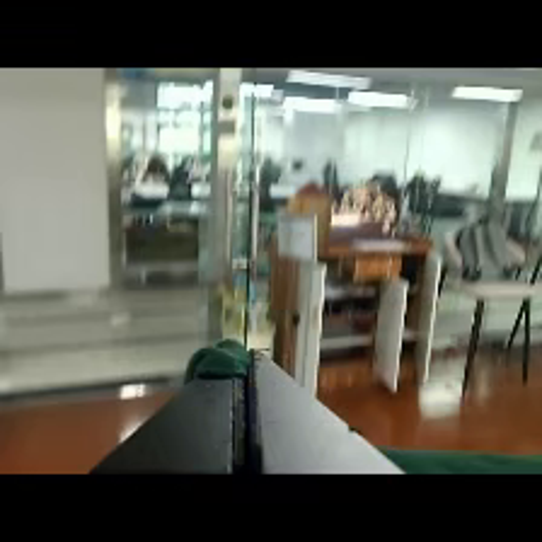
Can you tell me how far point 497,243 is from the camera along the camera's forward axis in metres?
3.131

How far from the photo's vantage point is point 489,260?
10.273ft
